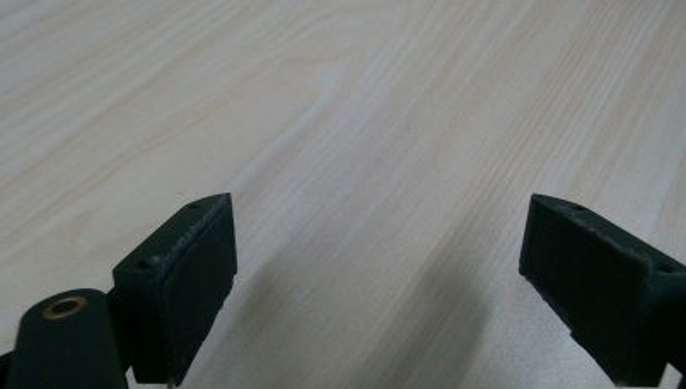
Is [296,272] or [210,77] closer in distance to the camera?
[296,272]

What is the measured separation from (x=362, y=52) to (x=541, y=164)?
0.09 m

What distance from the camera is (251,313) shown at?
0.366ft

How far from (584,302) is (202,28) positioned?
171 millimetres

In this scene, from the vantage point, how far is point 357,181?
5.14 inches

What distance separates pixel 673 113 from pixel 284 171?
0.16 meters

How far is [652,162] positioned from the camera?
136 millimetres

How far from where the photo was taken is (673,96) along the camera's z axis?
15.0cm

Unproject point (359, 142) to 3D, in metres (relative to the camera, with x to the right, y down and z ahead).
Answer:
(0.006, -0.019, 0.137)

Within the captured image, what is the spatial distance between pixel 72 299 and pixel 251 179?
0.07m

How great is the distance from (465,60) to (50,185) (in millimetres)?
165

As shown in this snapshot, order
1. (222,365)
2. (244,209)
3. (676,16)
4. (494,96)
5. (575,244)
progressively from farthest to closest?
(676,16) → (494,96) → (244,209) → (222,365) → (575,244)

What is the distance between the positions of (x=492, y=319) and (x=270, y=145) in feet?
0.31

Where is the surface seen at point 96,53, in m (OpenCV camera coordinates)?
(-0.104, -0.059, 0.155)

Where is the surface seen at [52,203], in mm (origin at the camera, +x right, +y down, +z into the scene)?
(-99, 3, 126)

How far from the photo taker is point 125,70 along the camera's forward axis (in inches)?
5.94

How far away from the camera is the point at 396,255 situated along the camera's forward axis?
0.392 ft

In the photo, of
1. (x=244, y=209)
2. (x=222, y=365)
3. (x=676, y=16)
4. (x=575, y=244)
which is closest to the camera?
(x=575, y=244)

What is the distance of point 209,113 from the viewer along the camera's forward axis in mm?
142

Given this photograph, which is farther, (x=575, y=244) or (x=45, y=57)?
(x=45, y=57)

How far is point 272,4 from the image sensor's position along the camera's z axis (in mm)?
169

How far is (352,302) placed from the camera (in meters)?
0.11

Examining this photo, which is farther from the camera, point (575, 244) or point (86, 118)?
point (86, 118)
